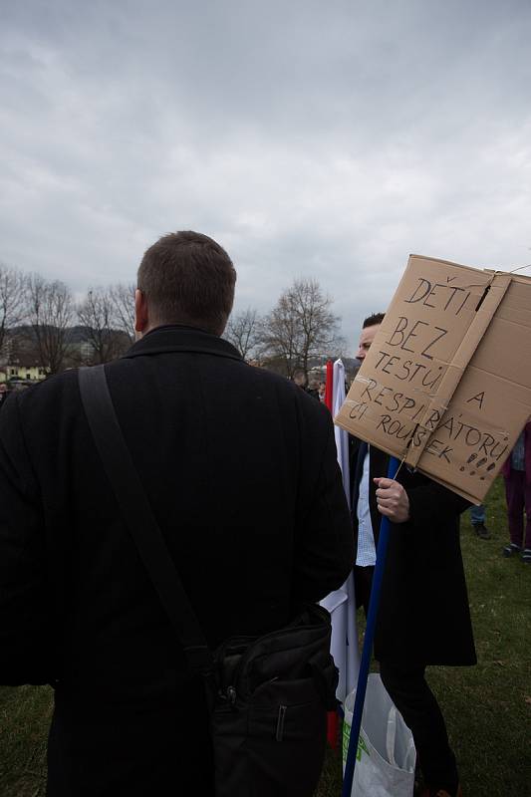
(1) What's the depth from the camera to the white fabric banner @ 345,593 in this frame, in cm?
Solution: Approx. 198.8 cm.
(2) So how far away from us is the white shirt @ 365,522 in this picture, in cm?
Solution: Approx. 194.8 cm.
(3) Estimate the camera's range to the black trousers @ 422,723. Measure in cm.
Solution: Approx. 159.3 cm.
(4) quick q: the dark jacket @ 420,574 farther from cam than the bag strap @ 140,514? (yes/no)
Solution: Yes.
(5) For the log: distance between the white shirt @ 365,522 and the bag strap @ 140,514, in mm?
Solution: Approx. 1164 mm.
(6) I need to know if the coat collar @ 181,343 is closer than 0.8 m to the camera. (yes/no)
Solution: No.
